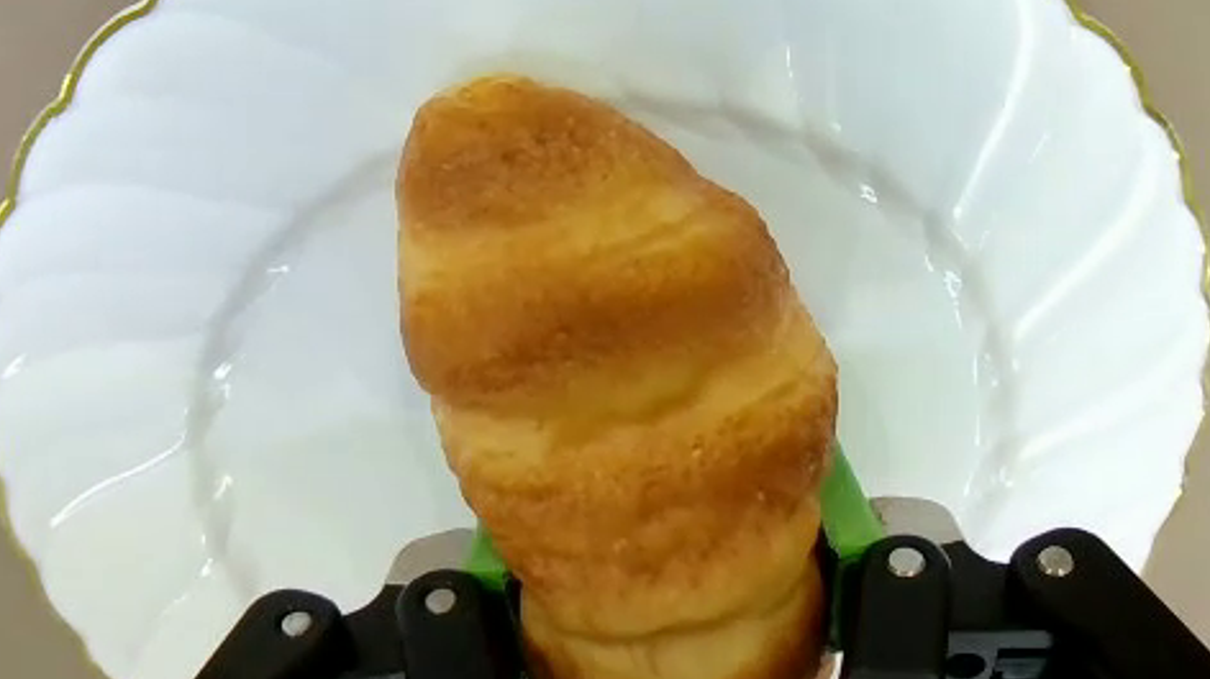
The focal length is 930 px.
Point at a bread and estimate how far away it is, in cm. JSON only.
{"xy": [608, 372], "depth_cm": 10.4}
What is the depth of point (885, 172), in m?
0.133
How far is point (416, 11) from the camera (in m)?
0.119
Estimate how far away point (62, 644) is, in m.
0.174
